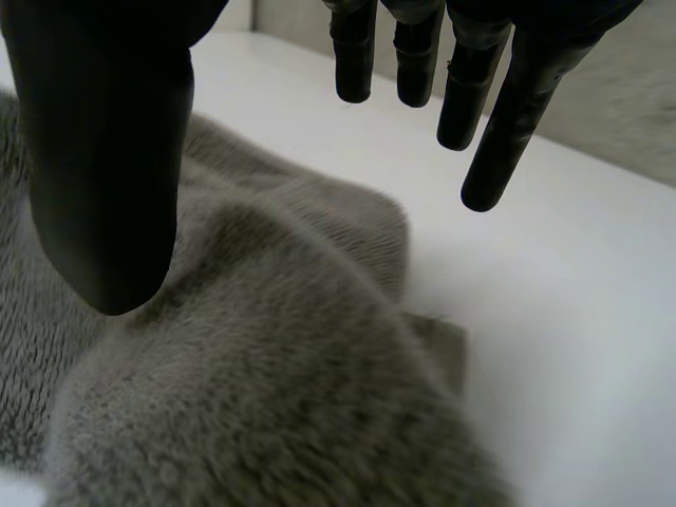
spatial distance the surface at 487,227 to the surface at 390,51: 18.3in
depth of the surface at 462,306: 10.8in
direct distance the surface at 655,107–the surface at 589,235: 9.2in
the surface at 655,107 z distance from camera: 18.5in
range to the surface at 390,51: 27.2in
depth of the surface at 601,474: 7.8in
distance from camera to the surface at 487,227: 13.8in
